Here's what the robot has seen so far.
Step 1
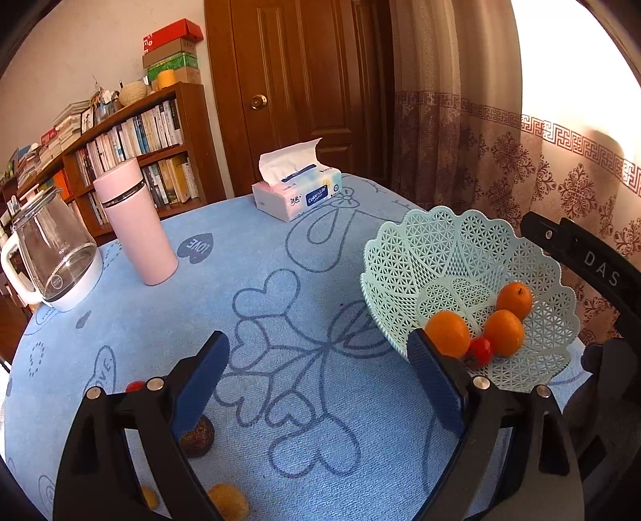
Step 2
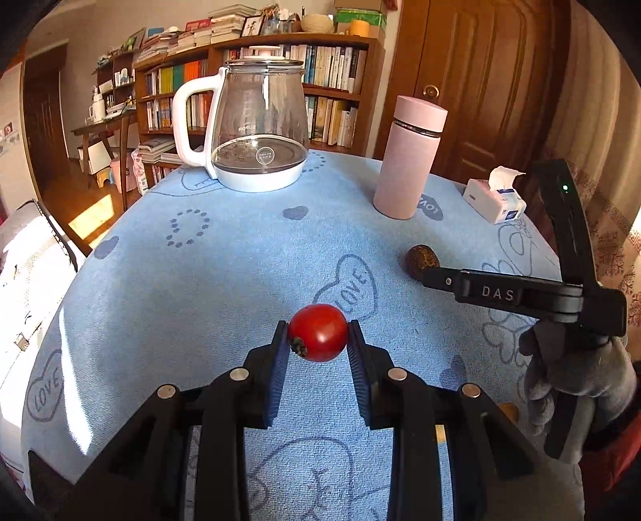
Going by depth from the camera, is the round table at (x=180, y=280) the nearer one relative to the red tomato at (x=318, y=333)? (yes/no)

No

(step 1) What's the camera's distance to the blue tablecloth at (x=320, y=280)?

I'd say 10.4 inches.

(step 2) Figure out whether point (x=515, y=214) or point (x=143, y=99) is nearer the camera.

Point (x=515, y=214) is nearer the lens.

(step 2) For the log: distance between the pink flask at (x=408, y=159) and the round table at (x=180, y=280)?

It's about 11.2 inches.

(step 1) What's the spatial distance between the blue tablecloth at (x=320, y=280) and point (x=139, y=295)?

9.6 inches

